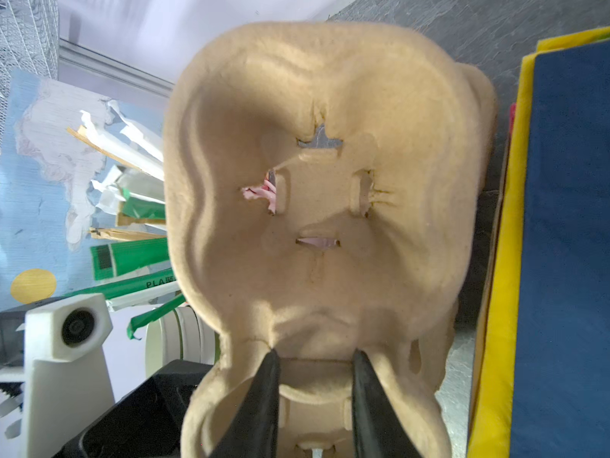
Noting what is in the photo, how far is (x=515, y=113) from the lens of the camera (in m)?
0.117

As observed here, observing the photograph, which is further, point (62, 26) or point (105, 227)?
point (62, 26)

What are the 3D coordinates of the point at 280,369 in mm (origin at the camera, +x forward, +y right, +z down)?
(92, -8, 46)

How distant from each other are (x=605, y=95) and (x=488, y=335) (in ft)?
0.359

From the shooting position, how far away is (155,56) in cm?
54.5

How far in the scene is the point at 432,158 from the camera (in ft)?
0.249

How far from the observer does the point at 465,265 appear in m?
0.082

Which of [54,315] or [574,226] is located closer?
[574,226]

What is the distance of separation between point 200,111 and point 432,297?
0.296ft

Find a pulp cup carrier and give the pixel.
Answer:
[319, 207]

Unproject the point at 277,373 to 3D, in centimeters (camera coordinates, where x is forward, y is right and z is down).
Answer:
(8.5, -0.9, 4.4)

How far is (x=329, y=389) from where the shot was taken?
9.0cm

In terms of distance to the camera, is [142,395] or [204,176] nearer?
[204,176]

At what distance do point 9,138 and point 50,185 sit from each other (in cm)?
4.6

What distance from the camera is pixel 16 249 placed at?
0.758ft

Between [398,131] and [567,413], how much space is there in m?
0.134

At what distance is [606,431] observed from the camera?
100 millimetres

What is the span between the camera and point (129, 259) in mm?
128
